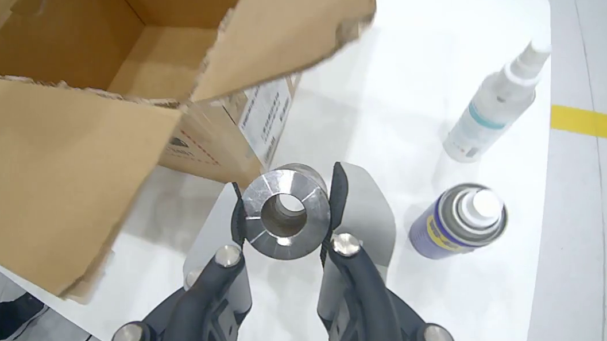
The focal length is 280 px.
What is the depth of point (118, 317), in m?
0.304
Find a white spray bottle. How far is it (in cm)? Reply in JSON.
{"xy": [496, 110], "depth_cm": 20.8}
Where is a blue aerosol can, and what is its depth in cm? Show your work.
Position in the image: (460, 223)
Edges: (445, 191), (467, 252)
Span in the image = √((467 - 445)² + (252 - 191)²) = 65 px
True span ≈ 4.4 cm
Depth = focal length · true span / span in the image = 280 · 4.4 / 65 = 19.0 cm
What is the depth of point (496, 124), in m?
0.220
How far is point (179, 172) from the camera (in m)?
0.354
